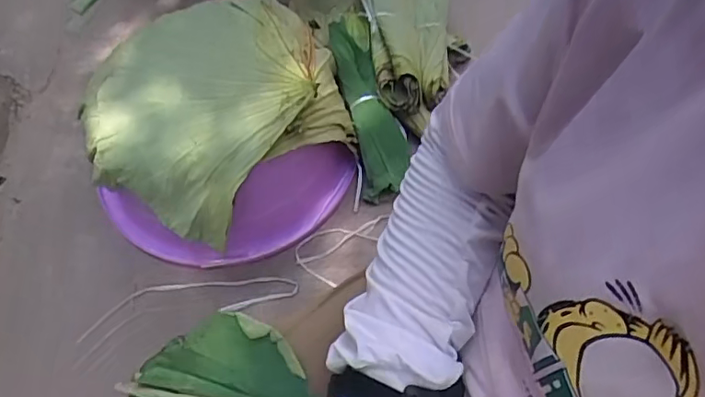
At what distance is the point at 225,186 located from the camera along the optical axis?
2.652ft

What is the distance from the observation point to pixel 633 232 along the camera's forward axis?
229mm

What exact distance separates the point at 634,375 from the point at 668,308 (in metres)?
0.033

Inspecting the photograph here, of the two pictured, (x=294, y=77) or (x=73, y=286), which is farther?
(x=73, y=286)

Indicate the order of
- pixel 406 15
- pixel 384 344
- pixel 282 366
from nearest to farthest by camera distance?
pixel 384 344 < pixel 282 366 < pixel 406 15

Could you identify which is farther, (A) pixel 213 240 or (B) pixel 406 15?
(B) pixel 406 15

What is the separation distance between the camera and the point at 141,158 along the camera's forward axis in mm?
847

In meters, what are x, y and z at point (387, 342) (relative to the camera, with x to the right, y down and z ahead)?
(0.023, 0.094, 0.378)

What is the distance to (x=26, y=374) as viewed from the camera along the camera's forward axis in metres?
0.856

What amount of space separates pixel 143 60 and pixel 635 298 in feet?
2.803

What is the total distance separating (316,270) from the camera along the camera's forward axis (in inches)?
36.98

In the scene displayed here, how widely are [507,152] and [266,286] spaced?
0.647m

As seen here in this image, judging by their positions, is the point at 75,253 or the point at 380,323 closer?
the point at 380,323

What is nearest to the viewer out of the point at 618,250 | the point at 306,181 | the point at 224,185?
the point at 618,250

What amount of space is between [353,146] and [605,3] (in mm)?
732

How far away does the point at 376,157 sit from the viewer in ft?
3.210

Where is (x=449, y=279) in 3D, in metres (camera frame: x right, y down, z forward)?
(0.065, 0.054, 0.388)

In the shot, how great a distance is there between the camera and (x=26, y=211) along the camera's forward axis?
107.1cm

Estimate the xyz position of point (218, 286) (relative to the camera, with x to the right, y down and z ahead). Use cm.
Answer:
(-21.9, 14.3, 94.3)

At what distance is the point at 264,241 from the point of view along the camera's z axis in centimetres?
94.1

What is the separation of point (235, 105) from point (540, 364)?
2.091 feet

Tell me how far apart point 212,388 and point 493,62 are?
0.305m

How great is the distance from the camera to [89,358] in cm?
88.9
